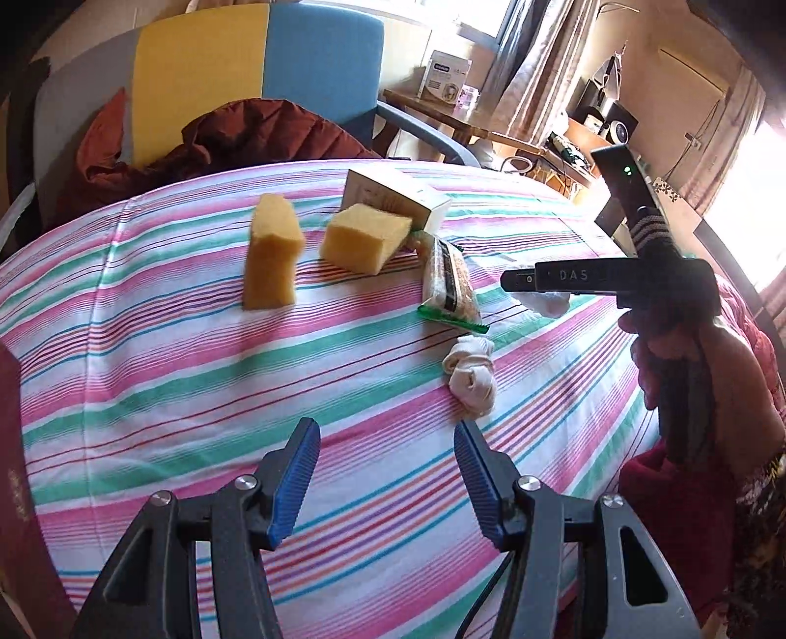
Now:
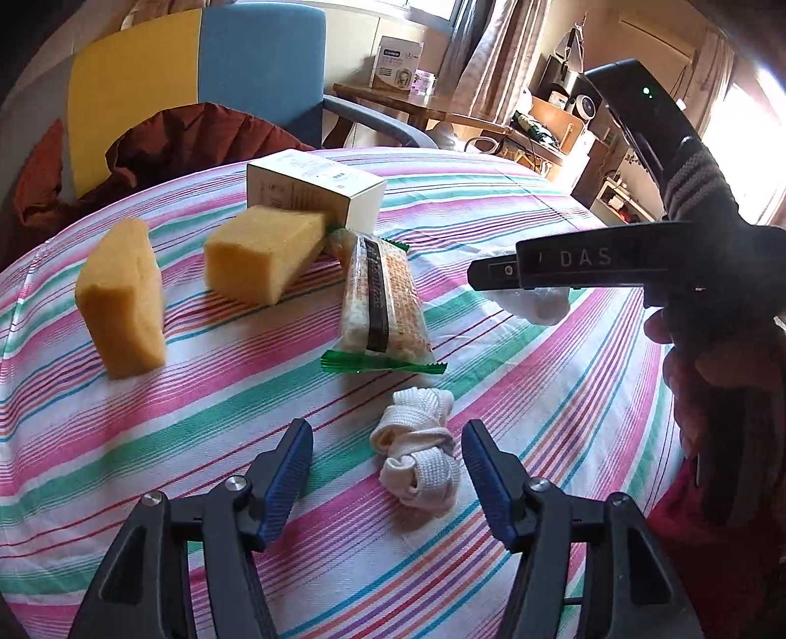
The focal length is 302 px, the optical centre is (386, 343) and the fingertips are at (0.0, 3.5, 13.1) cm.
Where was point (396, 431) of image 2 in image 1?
[462, 356]
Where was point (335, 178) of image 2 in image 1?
[418, 192]
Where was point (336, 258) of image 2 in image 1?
[414, 251]
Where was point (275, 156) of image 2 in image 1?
[361, 163]
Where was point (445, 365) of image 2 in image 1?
[487, 328]
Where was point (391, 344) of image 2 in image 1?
[457, 308]
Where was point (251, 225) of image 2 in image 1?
[362, 218]
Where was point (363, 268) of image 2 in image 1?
[440, 259]
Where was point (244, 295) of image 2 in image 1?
[352, 265]
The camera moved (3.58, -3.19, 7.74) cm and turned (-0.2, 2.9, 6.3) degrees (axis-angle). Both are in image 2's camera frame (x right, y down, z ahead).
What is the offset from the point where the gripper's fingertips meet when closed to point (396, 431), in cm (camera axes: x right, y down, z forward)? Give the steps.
In image 1: (462, 356)
Lens distortion: small
Corrected for the turn = (462, 356) rotated by (0.2, -2.9, -6.3) degrees = (447, 347)
Disparity in y = 347 - 431 = -84 px
Pixels from centre = 347 - 343 = 4 px
Depth = (focal length * move down - pixels from centre * move ahead) / disparity = (302 * (-3.19) - 4 * 7.74) / (-84) = (-963.38 - 30.96) / (-84) = -994.34 / (-84) = 11.8 cm
Right of the camera ~ 0.4 cm
Down from the camera ~ 3.6 cm
Offset = (right, down, depth) - fingertips = (0.4, 3.6, 11.8) - (0.0, 3.5, 13.1) = (0.4, 0.1, -1.3) cm
Is that point where the fingertips would close? yes
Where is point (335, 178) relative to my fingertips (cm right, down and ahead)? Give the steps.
In image 1: (418, 192)
Lens distortion: too large to triangulate
Estimated depth ~ 18.3 cm
Right of the camera ~ -3.5 cm
Down from the camera ~ -11.3 cm
Offset = (right, down, depth) - fingertips = (-3.5, -11.3, 18.3) - (0.0, 3.5, 13.1) = (-3.5, -14.8, 5.2) cm
Is that point where the fingertips would close? no
